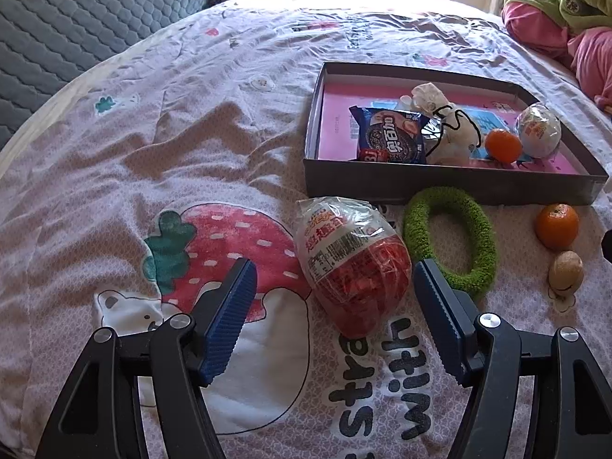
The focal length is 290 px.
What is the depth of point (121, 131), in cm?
25.6
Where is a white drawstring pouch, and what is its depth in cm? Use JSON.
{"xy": [451, 133], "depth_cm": 22.3}
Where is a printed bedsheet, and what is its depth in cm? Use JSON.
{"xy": [202, 129], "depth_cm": 26.5}
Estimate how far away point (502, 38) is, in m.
0.684
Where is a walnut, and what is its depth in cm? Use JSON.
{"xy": [566, 271], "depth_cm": 14.8}
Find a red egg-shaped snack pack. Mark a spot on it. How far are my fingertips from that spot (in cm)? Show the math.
Where the fingertips would meet: at (337, 263), depth: about 13.1 cm
Red egg-shaped snack pack: at (352, 264), depth: about 13.0 cm
Forward = object depth - fingertip depth = 13.0 - 13.1 = -0.1 cm
Right of the fingertips: about 0.7 cm
Down from the fingertips: about 0.1 cm
Total distance = sqrt(forward^2 + right^2 + down^2) = sqrt((-0.1)^2 + 0.7^2 + 0.1^2) = 0.7 cm
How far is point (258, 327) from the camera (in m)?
0.135
